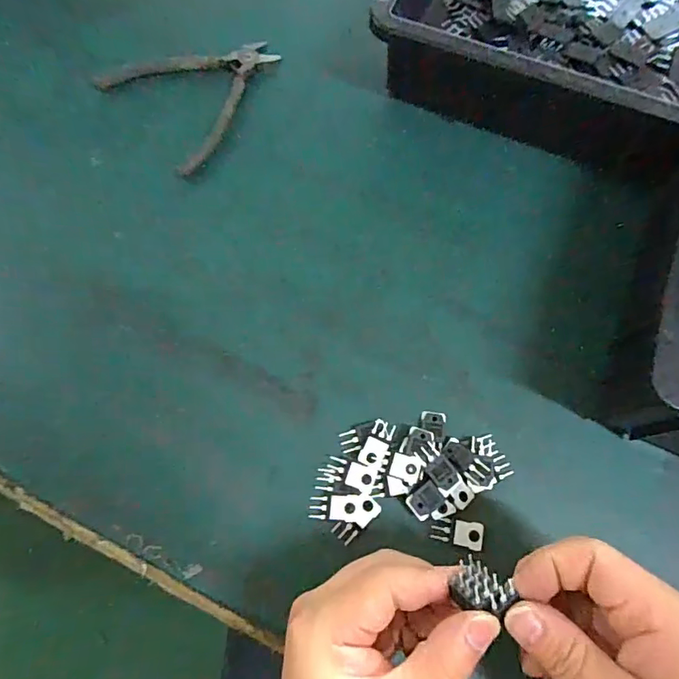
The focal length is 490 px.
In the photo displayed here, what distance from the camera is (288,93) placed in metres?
0.416

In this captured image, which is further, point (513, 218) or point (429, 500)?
point (513, 218)

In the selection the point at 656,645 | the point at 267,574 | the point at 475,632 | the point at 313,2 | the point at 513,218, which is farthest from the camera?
the point at 313,2

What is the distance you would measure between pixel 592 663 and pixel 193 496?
223mm

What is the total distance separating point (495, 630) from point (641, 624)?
0.058 m

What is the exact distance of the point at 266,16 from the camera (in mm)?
449

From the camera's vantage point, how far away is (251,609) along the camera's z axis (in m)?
0.281

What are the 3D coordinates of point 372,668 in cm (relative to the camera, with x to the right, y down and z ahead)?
(1.5, 14.5, 21.6)

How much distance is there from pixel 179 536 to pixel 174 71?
14.63 inches

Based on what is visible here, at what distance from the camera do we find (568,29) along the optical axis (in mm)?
427

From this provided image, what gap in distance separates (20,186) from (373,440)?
34.9 centimetres

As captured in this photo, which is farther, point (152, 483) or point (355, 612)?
point (152, 483)

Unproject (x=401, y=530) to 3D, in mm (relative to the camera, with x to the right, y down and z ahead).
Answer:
(38, 116, 296)

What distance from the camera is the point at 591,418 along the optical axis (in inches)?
12.75

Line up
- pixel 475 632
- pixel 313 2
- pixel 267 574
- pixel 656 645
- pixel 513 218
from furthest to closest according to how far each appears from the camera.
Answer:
pixel 313 2
pixel 513 218
pixel 267 574
pixel 475 632
pixel 656 645

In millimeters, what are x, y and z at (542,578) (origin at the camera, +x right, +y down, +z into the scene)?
(93, 109, 223)

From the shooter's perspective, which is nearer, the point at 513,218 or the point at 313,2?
the point at 513,218

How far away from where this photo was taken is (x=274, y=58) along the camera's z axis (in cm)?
42.3

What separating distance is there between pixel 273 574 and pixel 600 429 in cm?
22.7

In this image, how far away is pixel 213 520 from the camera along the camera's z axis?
300 millimetres

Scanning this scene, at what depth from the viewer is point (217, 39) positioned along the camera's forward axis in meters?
0.440

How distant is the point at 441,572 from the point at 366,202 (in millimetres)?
266

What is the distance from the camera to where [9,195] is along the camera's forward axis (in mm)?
395
